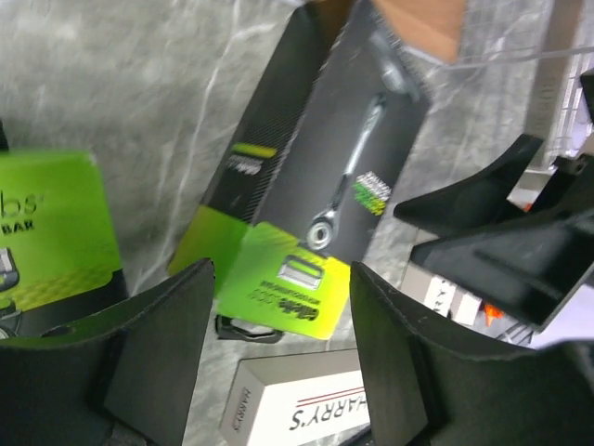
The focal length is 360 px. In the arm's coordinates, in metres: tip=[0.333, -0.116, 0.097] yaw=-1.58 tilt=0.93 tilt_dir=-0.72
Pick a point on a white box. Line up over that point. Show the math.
White box: pixel (293, 400)
Spot straight below the gripper: (234, 248)
Gap right in the image ~ 0.057 m
Gap up in the image ~ -0.128 m
Image right, in the arm's axes = (cos(yaw), sin(yaw)) = (cos(-1.58), sin(-1.58)) = (-0.009, -1.000)
Image up, in the arm's axes = (-sin(yaw), cos(yaw)) = (1.000, -0.009)
Move = gap right * image right + gap up * image up = 0.057 * (-0.009, -1.000) + (-0.128) * (1.000, -0.009) = (-0.129, -0.056) m
Target = tip + move = (0.333, -0.116) + (-0.129, -0.056) = (0.204, -0.172) m
Length of the move = sqrt((-0.129)**2 + (-0.056)**2) = 0.141 m
Lined up to begin with (within 0.02 m)? 0.141 >= 0.02, so no
